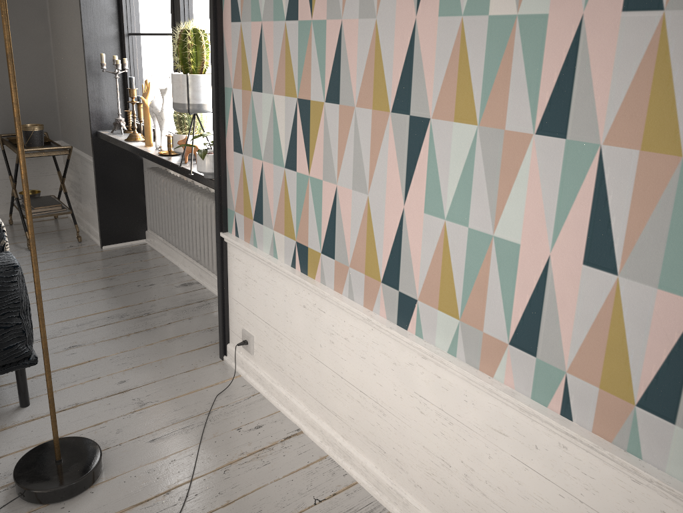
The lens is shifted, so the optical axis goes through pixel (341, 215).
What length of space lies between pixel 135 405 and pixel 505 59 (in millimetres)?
1872

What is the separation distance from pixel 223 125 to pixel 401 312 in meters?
1.13

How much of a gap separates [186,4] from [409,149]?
1.97 metres

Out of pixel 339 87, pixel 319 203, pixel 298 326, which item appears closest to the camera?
pixel 339 87

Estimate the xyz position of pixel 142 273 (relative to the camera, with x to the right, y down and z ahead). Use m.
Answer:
(-1.21, 0.35, 3.59)

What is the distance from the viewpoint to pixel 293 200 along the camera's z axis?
2.04 metres

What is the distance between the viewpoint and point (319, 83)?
182 cm

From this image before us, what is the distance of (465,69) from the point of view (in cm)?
137

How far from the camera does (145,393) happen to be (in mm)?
2368

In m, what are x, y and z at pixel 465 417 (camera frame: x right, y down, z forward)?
(0.32, 0.52, 1.52)

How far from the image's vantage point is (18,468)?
1.85m

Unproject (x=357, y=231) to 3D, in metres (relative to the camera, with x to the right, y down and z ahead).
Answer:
(0.05, 0.05, 1.78)

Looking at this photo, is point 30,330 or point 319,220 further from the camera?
point 30,330

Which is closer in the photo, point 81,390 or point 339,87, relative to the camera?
point 339,87

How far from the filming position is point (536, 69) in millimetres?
1220

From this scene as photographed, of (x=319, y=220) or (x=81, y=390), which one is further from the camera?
(x=81, y=390)

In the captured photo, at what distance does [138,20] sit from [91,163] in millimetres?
990

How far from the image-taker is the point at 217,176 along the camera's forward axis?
2.41 metres

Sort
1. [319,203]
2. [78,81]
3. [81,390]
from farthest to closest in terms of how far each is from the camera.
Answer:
[78,81] → [81,390] → [319,203]

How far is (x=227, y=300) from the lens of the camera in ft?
8.41

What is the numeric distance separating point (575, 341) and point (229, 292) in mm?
1637

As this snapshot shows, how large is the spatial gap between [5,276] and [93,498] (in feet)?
2.68

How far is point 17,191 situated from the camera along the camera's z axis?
448 centimetres
